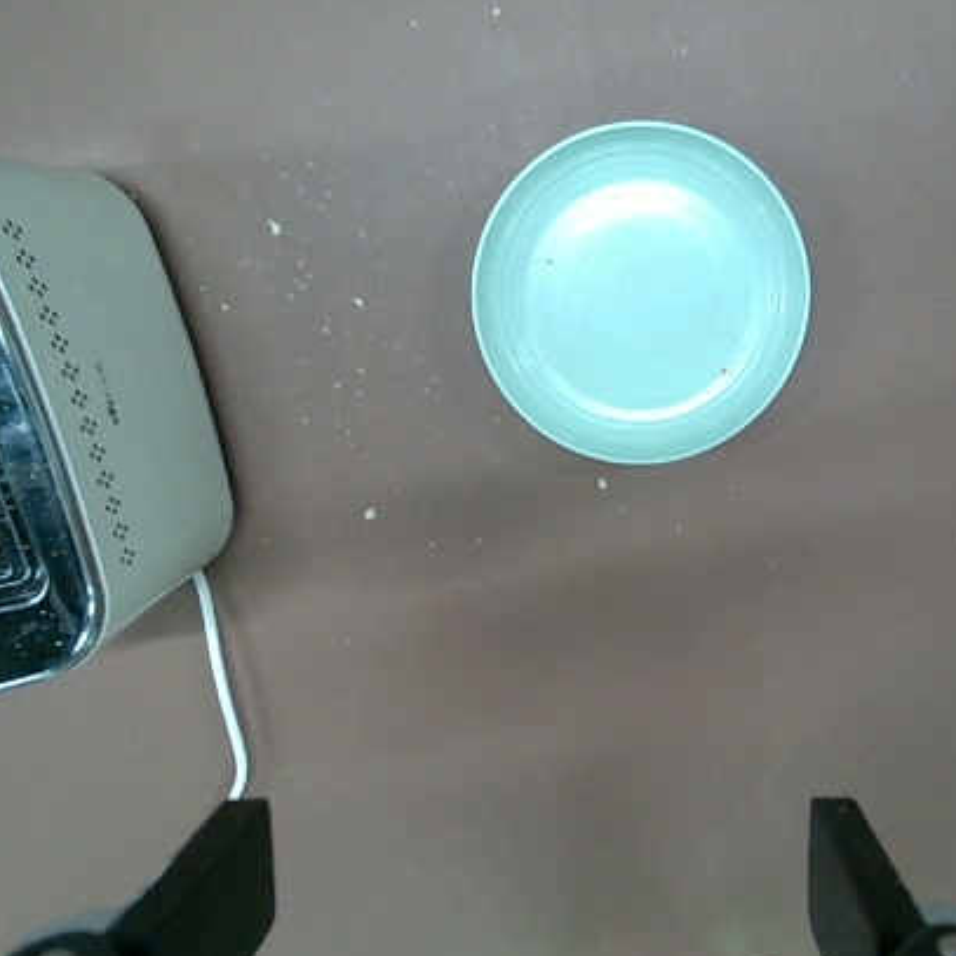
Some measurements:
Should a stitched panorama frame go on the right or left edge to reveal more space on the toaster seen at (38, 440)'s side of the gripper?
left

Which side edge of the image, left or right, would the plate seen at (644, 261) reach first if pushed sideways along the shortest route out?
right

